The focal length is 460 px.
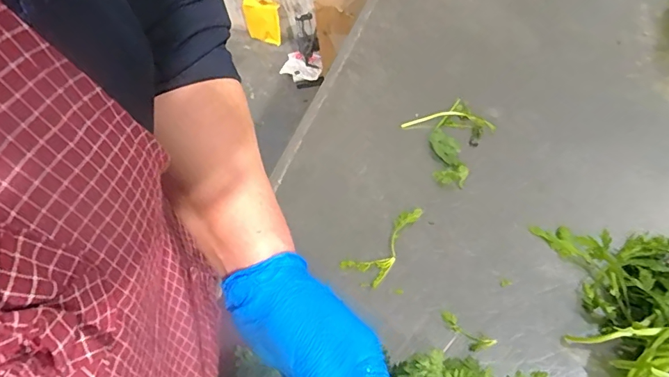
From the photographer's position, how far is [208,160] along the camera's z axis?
310mm

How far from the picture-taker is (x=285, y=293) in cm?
28.7

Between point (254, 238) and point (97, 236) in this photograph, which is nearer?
point (97, 236)

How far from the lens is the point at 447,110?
660 millimetres

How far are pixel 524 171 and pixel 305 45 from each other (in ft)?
4.855

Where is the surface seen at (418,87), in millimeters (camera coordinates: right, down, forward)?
(129, -155, 709)

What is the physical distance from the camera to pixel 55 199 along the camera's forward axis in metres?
0.163

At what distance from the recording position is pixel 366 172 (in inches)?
23.82

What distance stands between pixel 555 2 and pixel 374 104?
38.4cm

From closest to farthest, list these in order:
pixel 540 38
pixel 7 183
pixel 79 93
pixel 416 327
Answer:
pixel 7 183, pixel 79 93, pixel 416 327, pixel 540 38

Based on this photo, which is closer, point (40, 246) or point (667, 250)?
point (40, 246)

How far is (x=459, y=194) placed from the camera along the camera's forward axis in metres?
0.574

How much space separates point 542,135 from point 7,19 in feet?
2.050

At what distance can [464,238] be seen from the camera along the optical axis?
53.4cm

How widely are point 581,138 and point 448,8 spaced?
0.344 meters

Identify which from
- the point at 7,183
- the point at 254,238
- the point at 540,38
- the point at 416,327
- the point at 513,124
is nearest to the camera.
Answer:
the point at 7,183

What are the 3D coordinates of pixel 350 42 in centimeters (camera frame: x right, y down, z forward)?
(2.7, -25.0, 78.7)

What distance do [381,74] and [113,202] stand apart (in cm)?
59.4

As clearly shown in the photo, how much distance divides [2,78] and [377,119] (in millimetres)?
546

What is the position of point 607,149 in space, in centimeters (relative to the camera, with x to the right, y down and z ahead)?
(35.7, -5.1, 60.3)

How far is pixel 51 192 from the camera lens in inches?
6.37

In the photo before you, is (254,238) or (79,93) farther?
(254,238)

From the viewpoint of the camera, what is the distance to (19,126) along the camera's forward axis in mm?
152
